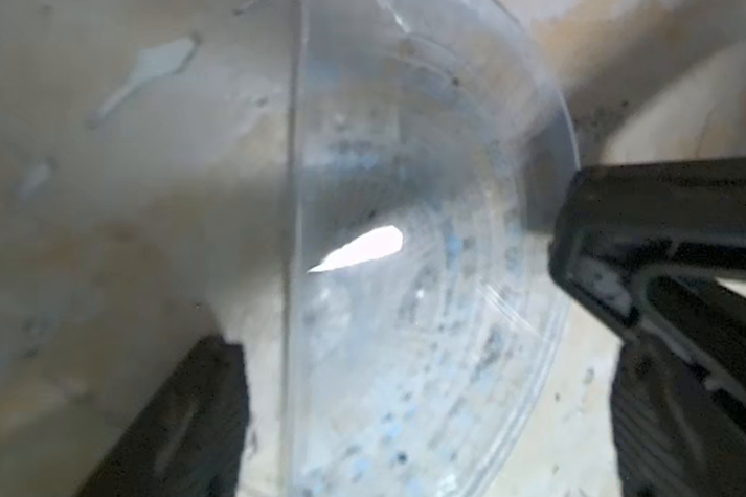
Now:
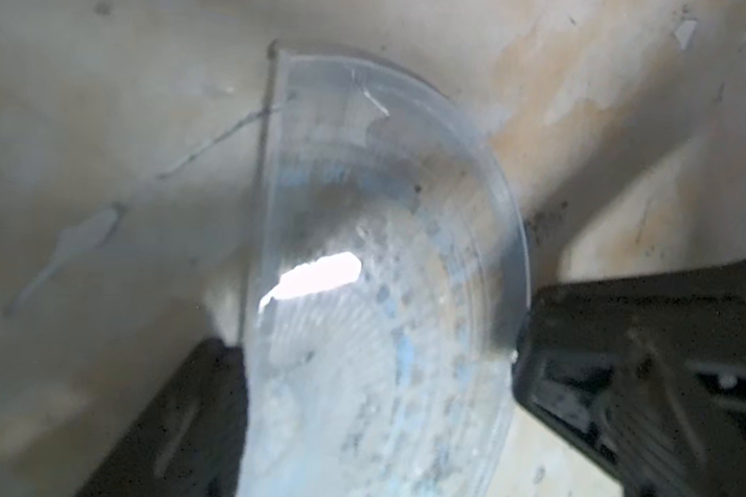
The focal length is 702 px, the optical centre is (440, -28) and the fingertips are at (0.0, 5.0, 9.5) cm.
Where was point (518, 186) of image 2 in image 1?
[578, 78]
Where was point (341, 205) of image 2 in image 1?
[395, 74]
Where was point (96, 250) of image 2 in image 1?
[173, 76]
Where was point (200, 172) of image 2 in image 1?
[272, 13]
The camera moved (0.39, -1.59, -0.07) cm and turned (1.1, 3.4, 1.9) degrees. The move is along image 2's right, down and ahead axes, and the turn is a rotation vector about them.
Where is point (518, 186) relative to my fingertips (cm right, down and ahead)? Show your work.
In image 1: (578, 78)
Lens distortion: small
Corrected for the turn = (578, 78) rotated by (-1.1, -3.4, -1.9) degrees = (539, 87)
Shift in y = 87 - 186 = -99 px
Pixels from centre = 87 - (-28) = 115 px
Depth = (focal length * move down - pixels from centre * move ahead) / shift = (702 * (-1.59) - 115 * (-0.07)) / (-99) = (-1116.18 - (-8.05)) / (-99) = -1108.13 / (-99) = 11.2 cm
Right of the camera: about 1.3 cm
Down from the camera: about 3.2 cm
From the fingertips = (right, down, depth) - fingertips = (1.3, 3.2, 11.2) - (0.0, 5.0, 9.5) = (1.3, -1.8, 1.7) cm
Between the fingers? no
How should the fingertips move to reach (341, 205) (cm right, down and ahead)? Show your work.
In image 1: (395, 74)
Lens distortion: small
Corrected for the turn = (395, 74) rotated by (-1.1, -3.4, -1.9) degrees = (356, 91)
Shift in y = 91 - 205 = -114 px
Pixels from centre = 91 - (-28) = 119 px
Depth = (focal length * move down - pixels from centre * move ahead) / shift = (702 * (-1.59) - 119 * (-0.07)) / (-114) = (-1116.18 - (-8.33)) / (-114) = -1107.85 / (-114) = 9.7 cm
Right of the camera: about -1.4 cm
Down from the camera: about 3.0 cm
From the fingertips = (right, down, depth) - fingertips = (-1.4, 3.0, 9.7) - (0.0, 5.0, 9.5) = (-1.4, -2.0, 0.2) cm
Between the fingers? maybe
